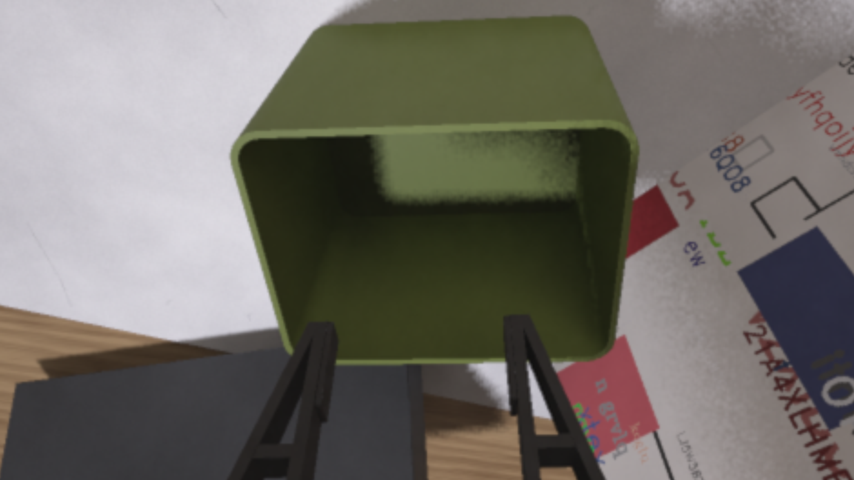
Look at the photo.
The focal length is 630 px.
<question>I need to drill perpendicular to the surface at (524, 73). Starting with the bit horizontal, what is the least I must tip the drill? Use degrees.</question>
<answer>About 0 degrees</answer>
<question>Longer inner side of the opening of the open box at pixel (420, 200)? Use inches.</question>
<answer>About 3 inches</answer>
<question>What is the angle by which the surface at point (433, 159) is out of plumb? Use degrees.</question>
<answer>About 90 degrees</answer>
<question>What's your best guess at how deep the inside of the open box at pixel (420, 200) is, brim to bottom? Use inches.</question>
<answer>About 3 inches</answer>
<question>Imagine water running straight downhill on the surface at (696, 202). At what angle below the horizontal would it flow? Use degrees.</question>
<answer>About 78 degrees</answer>
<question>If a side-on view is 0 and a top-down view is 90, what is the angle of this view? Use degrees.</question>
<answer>About 54 degrees</answer>
